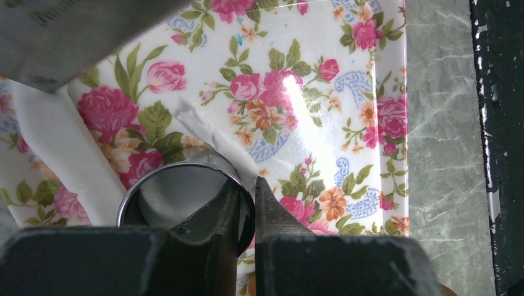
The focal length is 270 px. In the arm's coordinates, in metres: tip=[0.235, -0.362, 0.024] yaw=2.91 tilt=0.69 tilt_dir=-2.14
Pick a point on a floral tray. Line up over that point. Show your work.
Floral tray: pixel (288, 66)
Going straight down, the gripper lands at: (246, 174)
Error right in the image ≈ 0.024 m
Error up in the image ≈ 0.062 m
Image right, in the arm's axes = (cos(yaw), sin(yaw)) = (cos(2.91), sin(2.91)) = (-0.973, 0.230)
Image up, in the arm's axes = (-sin(yaw), cos(yaw)) = (-0.230, -0.973)
Move = error right × image right + error up × image up = 0.024 × (-0.973, 0.230) + 0.062 × (-0.230, -0.973) = (-0.038, -0.055) m
Goal = tip + move = (0.235, -0.362) + (-0.038, -0.055) = (0.197, -0.417) m
Length of the move = √((-0.038)² + (-0.055)²) = 0.067 m
Lined up already (within 0.02 m)? 0.067 ≥ 0.02, so no
